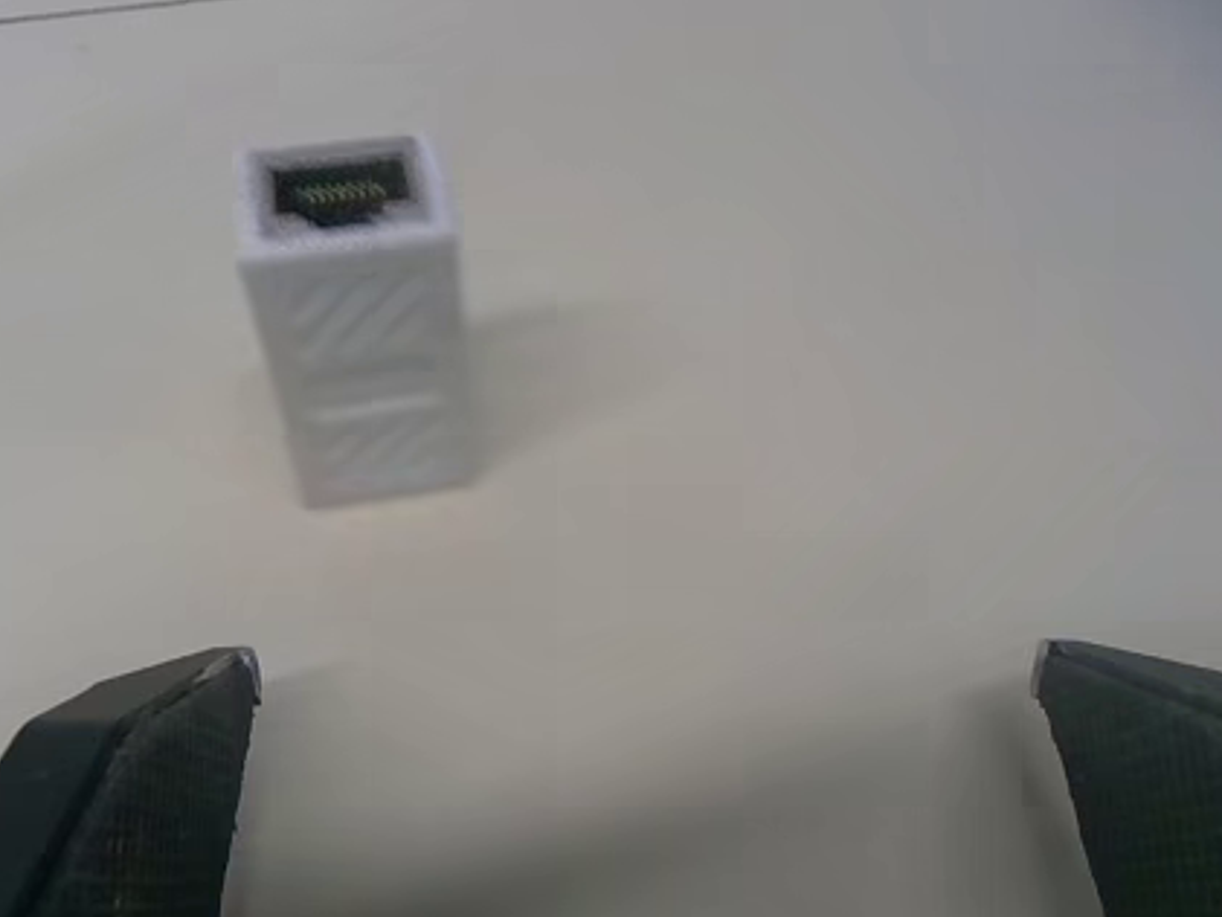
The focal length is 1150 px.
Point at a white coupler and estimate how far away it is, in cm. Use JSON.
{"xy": [355, 314], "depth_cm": 10.0}
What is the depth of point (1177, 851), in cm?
7.7
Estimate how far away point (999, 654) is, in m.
0.108
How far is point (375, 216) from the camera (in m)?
0.101
